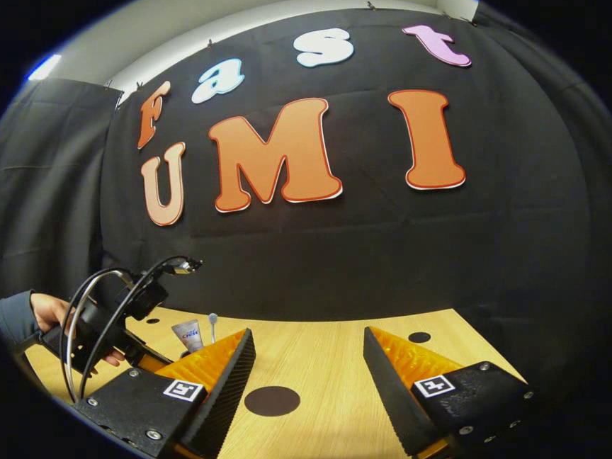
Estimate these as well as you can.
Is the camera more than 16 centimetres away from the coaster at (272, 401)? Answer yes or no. yes
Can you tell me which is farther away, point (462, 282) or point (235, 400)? My answer is point (462, 282).
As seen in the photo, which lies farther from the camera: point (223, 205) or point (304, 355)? Looks like point (223, 205).
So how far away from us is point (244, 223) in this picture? Maybe 61.6 centimetres.
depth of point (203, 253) The camera is 67.3 centimetres from point (203, 253).
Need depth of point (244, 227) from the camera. About 61.8 centimetres from the camera.
